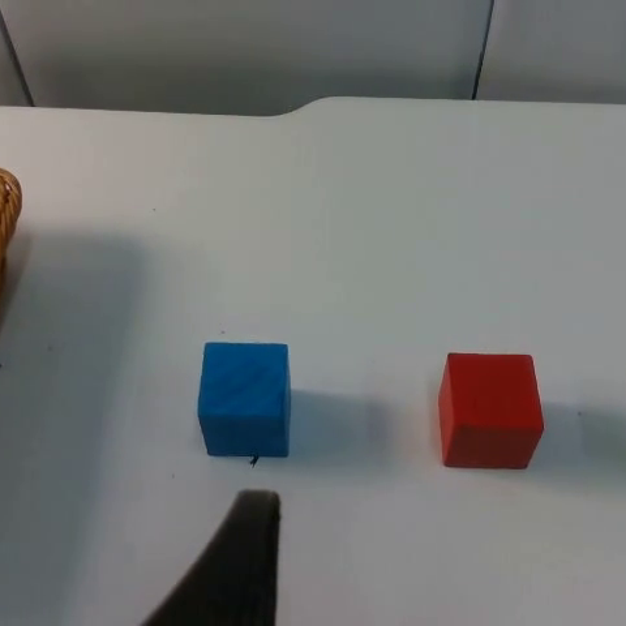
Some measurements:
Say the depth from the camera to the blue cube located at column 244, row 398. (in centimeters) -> 42.3 centimeters
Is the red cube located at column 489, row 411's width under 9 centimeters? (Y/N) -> Y
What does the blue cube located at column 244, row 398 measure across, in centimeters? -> 4.9 centimeters
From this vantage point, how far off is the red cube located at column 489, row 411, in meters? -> 0.417 meters
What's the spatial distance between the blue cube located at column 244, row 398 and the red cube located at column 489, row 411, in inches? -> 5.1 inches
